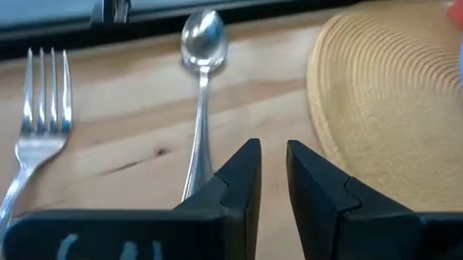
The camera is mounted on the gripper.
1. If you reflected this image in a mirror held along its bottom edge, would the reflection show the silver fork near x=36, y=124 to the right or left of the silver spoon near x=203, y=77?
Left.
2. If a detector's box for the silver spoon near x=203, y=77 landed squarely on the silver fork near x=36, y=124, is the box displaced to the left or right of where it belongs?
Left.
